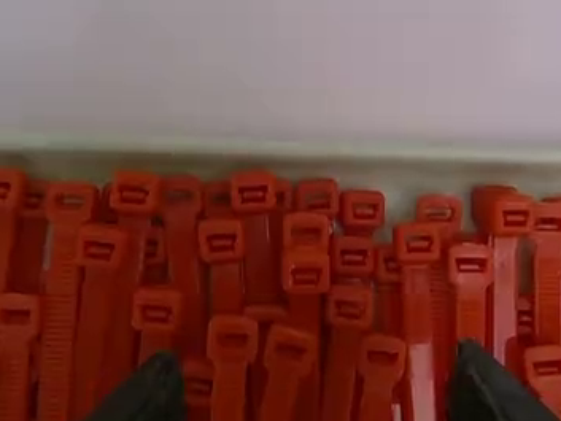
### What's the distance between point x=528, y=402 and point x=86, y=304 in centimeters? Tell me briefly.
roughly 8.4 centimeters

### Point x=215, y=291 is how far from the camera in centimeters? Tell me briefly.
12.7 centimeters.

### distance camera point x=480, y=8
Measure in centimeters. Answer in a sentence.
I'd estimate 14.6 centimeters.

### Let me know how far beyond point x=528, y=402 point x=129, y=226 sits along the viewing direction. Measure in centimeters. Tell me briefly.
Around 5.3 centimeters, I think.

